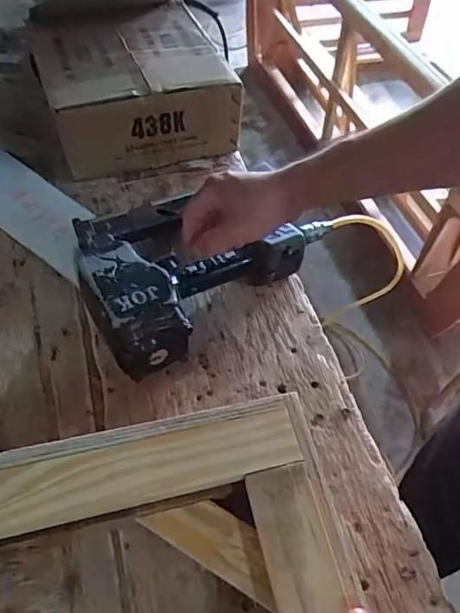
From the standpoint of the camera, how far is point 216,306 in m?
0.549

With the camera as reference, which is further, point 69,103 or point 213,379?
point 69,103

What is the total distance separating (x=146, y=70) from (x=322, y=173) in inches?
13.53

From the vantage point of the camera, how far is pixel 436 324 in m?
1.392

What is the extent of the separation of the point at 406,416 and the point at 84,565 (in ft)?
3.575

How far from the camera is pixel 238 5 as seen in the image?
8.124 feet

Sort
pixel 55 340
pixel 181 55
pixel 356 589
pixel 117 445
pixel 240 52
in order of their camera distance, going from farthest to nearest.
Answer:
1. pixel 240 52
2. pixel 181 55
3. pixel 55 340
4. pixel 117 445
5. pixel 356 589

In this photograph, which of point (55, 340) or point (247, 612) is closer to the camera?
point (247, 612)

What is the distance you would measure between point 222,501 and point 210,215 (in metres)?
0.246

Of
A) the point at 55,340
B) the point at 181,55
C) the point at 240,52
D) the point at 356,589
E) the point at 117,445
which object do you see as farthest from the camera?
the point at 240,52

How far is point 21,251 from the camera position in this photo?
0.572 meters

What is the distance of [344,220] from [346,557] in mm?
397

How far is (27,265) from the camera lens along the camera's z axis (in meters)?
0.564

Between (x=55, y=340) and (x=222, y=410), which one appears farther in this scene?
(x=55, y=340)

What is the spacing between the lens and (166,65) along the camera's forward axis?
0.627 metres

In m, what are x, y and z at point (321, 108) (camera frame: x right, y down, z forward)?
(0.393, -0.855, 2.084)

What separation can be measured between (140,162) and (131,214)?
12.6cm

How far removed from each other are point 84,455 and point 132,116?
16.71 inches

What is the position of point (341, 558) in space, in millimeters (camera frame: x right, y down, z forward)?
(75, 171, 326)

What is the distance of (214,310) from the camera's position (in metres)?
0.545

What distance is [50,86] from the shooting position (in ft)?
1.849

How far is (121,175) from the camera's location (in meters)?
0.667

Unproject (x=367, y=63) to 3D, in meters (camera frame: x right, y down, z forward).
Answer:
(0.611, -1.080, 2.148)
